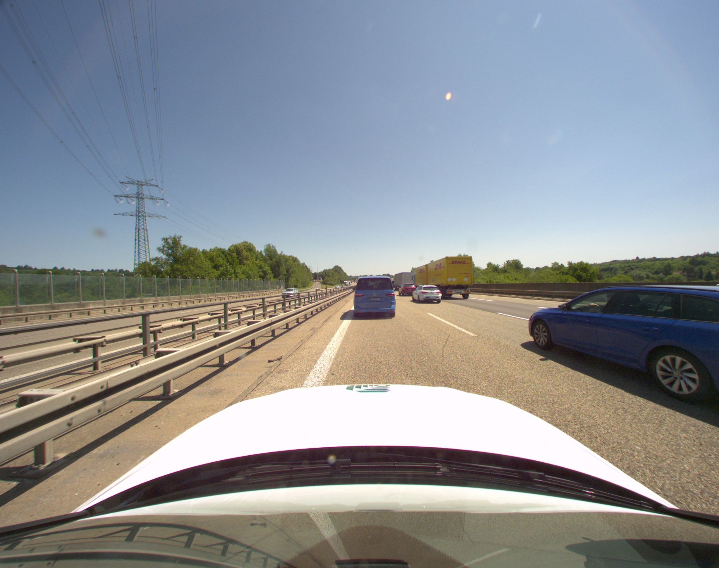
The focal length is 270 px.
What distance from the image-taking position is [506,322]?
10.1 meters

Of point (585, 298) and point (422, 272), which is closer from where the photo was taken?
point (585, 298)

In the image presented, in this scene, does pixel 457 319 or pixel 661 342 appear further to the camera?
pixel 457 319

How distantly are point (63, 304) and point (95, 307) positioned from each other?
185 centimetres

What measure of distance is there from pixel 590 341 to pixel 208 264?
86.6 metres

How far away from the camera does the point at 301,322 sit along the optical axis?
1008 centimetres

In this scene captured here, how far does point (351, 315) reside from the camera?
516 inches

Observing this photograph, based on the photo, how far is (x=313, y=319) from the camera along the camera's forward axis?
1081 cm

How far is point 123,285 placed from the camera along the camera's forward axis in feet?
87.4

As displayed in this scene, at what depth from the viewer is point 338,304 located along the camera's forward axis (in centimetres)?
1923

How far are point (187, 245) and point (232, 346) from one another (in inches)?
2948

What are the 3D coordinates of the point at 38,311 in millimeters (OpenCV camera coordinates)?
(-23829, 2113, 19668)

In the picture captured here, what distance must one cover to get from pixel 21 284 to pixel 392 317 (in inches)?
1034

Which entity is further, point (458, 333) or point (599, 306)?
point (458, 333)

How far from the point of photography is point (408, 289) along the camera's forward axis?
32846 millimetres

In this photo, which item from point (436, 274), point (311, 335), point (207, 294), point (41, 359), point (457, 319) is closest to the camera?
point (41, 359)

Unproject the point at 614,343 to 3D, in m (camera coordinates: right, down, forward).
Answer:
(4.02, 0.97, 4.32)

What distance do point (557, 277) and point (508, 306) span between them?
7880 cm

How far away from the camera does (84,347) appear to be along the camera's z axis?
16.0 feet

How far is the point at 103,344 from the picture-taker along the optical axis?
4839 mm

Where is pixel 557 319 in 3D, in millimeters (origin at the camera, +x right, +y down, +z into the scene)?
(4043, 768, 5633)

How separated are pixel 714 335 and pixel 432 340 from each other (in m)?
4.54

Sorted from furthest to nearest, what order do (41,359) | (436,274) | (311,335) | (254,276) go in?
(254,276) → (436,274) → (311,335) → (41,359)
